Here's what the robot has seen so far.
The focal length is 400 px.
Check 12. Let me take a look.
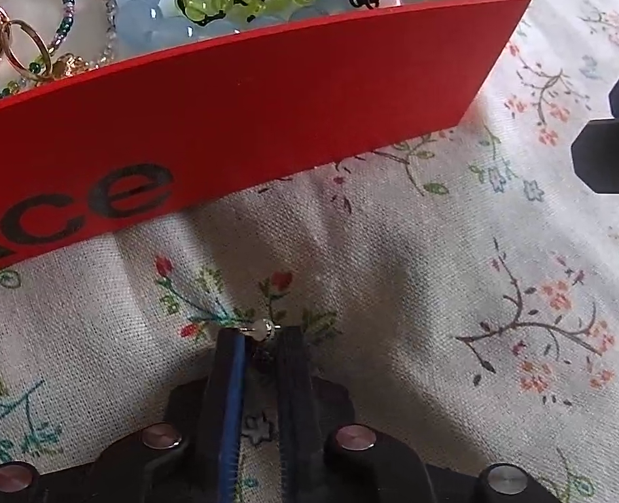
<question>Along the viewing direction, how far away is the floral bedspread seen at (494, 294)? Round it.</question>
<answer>0.13 metres, roughly.</answer>
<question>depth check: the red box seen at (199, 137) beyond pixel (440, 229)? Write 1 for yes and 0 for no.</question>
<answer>0</answer>
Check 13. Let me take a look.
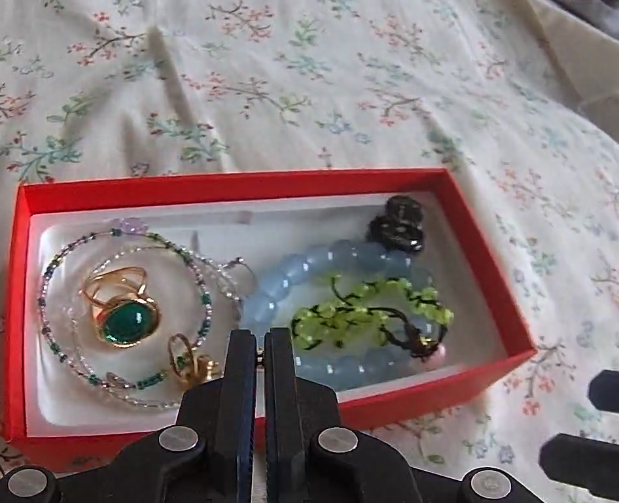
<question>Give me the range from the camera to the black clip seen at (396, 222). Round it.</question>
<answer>Roughly 0.19 metres.</answer>
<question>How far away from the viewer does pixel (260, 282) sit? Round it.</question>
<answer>It's about 0.17 metres away.</answer>
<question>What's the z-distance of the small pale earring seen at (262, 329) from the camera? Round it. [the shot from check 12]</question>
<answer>0.12 metres from the camera.</answer>
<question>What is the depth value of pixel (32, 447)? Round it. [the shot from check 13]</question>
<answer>Estimated at 0.11 metres.</answer>
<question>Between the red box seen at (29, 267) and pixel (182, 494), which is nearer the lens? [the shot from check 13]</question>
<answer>Looks like pixel (182, 494).</answer>
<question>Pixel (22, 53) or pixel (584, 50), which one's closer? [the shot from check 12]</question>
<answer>Pixel (22, 53), it seems.</answer>
